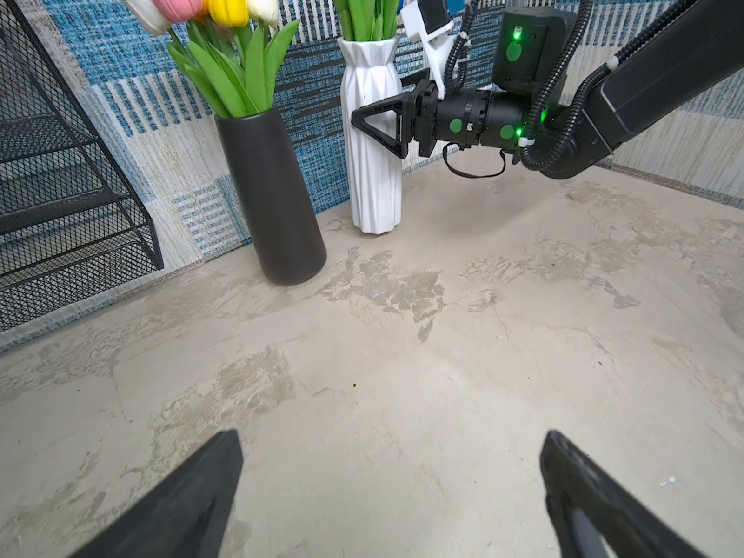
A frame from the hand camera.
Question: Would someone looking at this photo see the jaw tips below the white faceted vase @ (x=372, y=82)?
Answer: Yes.

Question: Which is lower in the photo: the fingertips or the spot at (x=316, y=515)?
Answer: In the photo, the spot at (x=316, y=515) appears lower than the fingertips.

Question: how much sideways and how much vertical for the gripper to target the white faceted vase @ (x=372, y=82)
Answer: Go 0.5 inches left and 4.2 inches up.

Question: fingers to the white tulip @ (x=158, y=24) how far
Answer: Distance is 14.9 inches.

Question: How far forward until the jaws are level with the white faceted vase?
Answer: Approximately 15.1 inches.

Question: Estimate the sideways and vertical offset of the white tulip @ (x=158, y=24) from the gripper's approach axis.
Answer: It's 7.9 inches left and 5.8 inches up in the gripper's frame.

